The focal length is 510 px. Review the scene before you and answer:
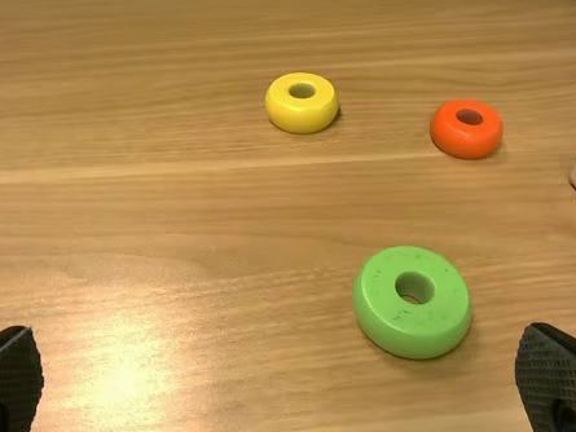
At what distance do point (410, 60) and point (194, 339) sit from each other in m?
0.280

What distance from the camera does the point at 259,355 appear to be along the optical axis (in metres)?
0.227

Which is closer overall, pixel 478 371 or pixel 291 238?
pixel 478 371

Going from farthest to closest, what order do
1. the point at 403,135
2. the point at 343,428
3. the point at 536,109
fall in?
the point at 536,109, the point at 403,135, the point at 343,428

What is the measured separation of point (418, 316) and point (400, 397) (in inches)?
1.34

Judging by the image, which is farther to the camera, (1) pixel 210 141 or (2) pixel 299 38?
(2) pixel 299 38

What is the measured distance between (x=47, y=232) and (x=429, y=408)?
0.209m

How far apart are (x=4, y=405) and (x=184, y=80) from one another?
1.074 ft

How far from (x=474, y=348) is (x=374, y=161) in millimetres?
128

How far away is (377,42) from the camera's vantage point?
41.4 centimetres

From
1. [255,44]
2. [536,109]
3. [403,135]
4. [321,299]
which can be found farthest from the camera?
[255,44]

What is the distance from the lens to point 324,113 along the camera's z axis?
1.059ft

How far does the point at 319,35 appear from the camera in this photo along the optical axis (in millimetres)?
419

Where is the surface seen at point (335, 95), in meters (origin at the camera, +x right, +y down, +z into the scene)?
(0.032, -0.080, 0.332)

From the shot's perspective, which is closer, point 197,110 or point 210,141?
point 210,141

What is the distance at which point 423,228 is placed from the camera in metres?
0.278

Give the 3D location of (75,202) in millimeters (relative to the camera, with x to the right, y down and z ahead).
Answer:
(-121, -8, 285)

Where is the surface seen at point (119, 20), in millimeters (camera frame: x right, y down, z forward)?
(-149, -174, 434)

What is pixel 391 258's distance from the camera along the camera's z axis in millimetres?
240

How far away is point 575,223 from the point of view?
283 millimetres

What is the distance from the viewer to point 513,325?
24.0cm

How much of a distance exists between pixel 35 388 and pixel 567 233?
0.276 metres

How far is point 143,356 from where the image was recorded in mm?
225
